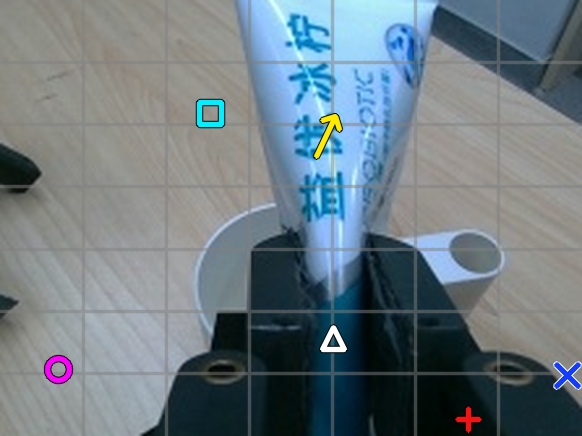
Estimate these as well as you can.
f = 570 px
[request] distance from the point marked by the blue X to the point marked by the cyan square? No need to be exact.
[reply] 28 centimetres
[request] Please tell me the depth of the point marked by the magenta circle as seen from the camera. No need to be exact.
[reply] 27 centimetres
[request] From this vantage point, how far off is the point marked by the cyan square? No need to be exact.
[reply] 41 centimetres
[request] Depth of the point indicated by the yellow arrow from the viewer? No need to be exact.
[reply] 10 centimetres
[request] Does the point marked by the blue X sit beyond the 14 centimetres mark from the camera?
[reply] yes
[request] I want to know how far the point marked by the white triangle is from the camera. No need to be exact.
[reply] 9 centimetres
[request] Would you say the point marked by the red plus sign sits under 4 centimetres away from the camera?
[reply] no
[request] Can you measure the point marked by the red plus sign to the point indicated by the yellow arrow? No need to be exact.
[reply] 5 centimetres
